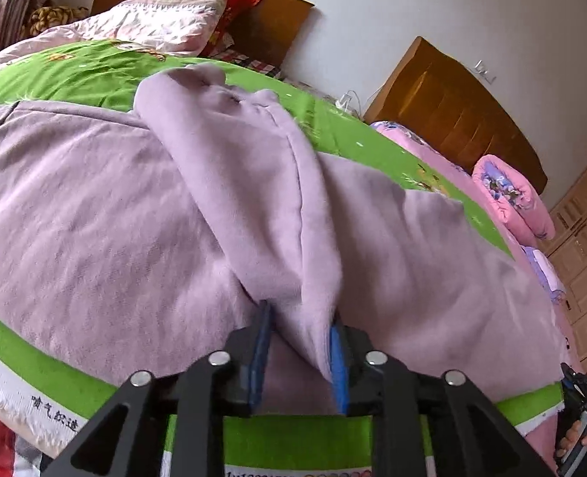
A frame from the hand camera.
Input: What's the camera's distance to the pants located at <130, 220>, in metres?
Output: Close to 0.123 metres.
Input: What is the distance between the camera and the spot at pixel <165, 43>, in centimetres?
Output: Estimated at 67.2 centimetres.
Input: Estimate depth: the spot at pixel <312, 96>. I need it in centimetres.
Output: Approximately 47.4 centimetres.
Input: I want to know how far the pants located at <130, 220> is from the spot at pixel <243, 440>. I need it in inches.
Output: ~4.8 inches
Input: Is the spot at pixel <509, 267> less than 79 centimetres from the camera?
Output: yep
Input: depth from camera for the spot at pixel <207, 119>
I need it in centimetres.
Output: 17.7 centimetres.
